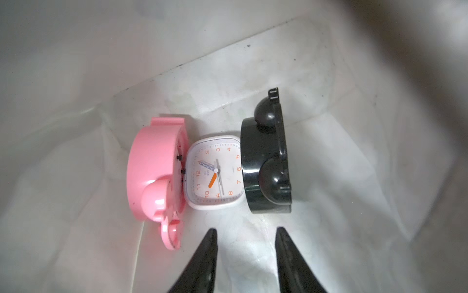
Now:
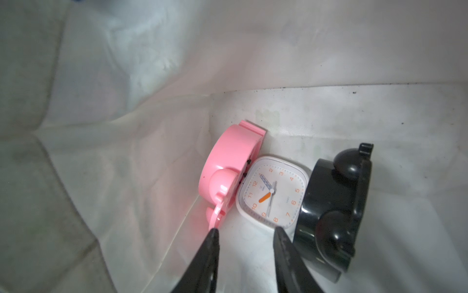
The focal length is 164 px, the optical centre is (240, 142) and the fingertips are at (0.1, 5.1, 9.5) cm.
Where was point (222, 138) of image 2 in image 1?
[135, 149]
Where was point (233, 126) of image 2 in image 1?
[144, 130]
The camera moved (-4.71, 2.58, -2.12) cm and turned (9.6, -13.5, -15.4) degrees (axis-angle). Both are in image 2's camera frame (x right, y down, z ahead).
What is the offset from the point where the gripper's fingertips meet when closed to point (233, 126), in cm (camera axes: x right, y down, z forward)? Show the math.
Same point in image 1: (144, 130)
Lens distortion: small
Corrected for the turn = (144, 130) rotated by (-9.6, 13.5, 15.4) degrees = (193, 140)
Parallax in x = 193 − 233 = -40 px
Pixels from centre = 193 − 240 = -47 px
Depth = (focal length × move right − pixels from centre × move ahead) ÷ parallax = (164 × (-4.71) − (-47) × (-2.12)) ÷ (-40) = (-772.44 − 99.64) ÷ (-40) = -872.08 ÷ (-40) = 21.8 cm
Right of the camera = (x − centre x) × depth ÷ focal length = (233 − 240) × 21.8 ÷ 164 = -0.9 cm
Down from the camera = (y − centre y) × depth ÷ focal length = (126 − 142) × 21.8 ÷ 164 = -2.1 cm
Offset = (right, down, depth) − fingertips = (-0.9, -2.1, 21.8) − (0.1, 5.1, 9.5) = (-1.0, -7.2, 12.3) cm
Would closing now pinch that exact spot? no
